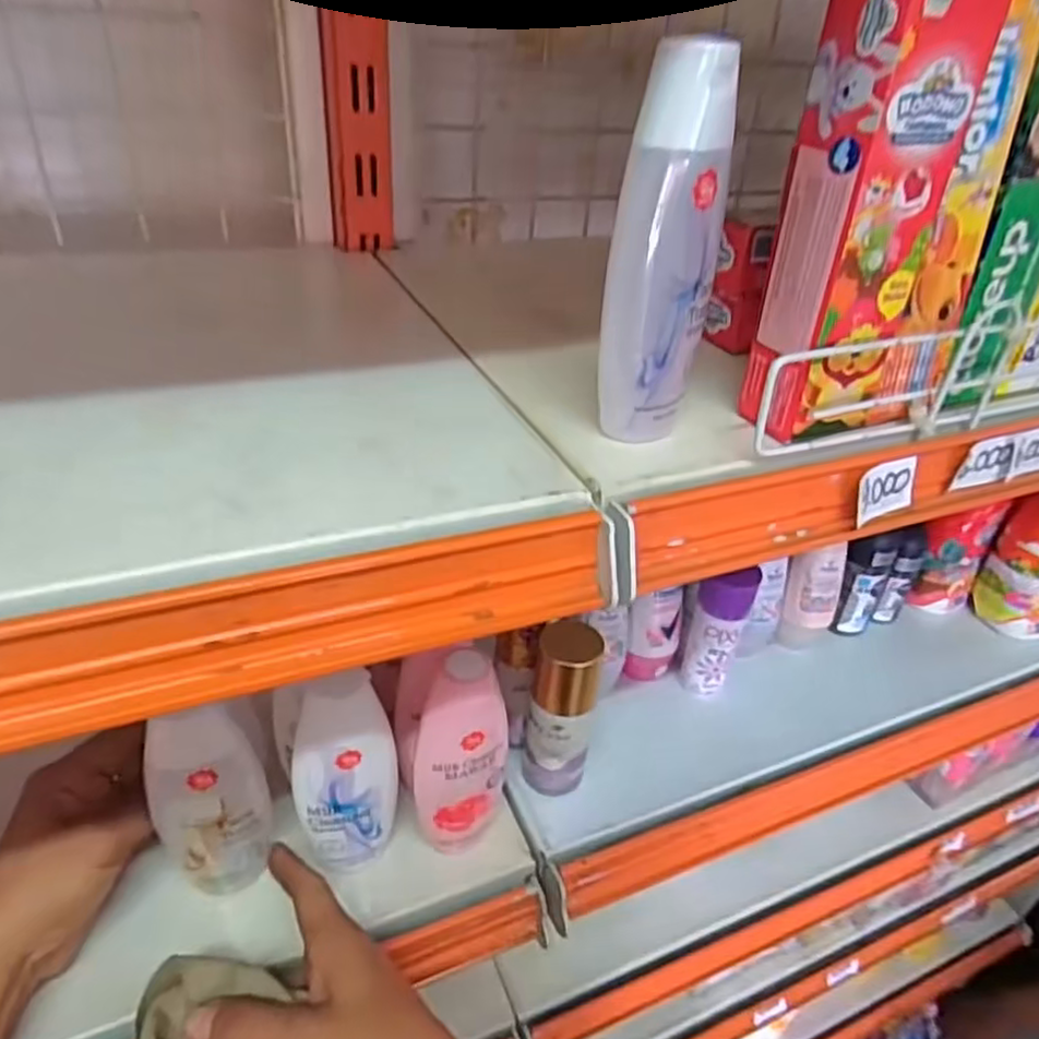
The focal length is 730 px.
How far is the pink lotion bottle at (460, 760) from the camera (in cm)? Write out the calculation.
Endpoints: (478, 648), (447, 849)
True span ≈ 10.5 cm
Span in the image = √((478 − 447)² + (849 − 648)²) = 203 px
Depth = focal length × true span / span in the image = 730 × 10.5 / 203 = 37.8 cm
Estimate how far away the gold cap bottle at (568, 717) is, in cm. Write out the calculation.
Endpoints: (576, 618), (546, 795)
True span ≈ 10.3 cm
Span in the image = √((576 − 546)² + (795 − 618)²) = 180 px
Depth = focal length × true span / span in the image = 730 × 10.3 / 180 = 41.8 cm
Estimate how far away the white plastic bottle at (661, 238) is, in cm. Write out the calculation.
Endpoints: (701, 35), (630, 443)
True span ≈ 14.9 cm
Span in the image = √((701 − 630)² + (443 − 35)²) = 414 px
Depth = focal length × true span / span in the image = 730 × 14.9 / 414 = 26.3 cm
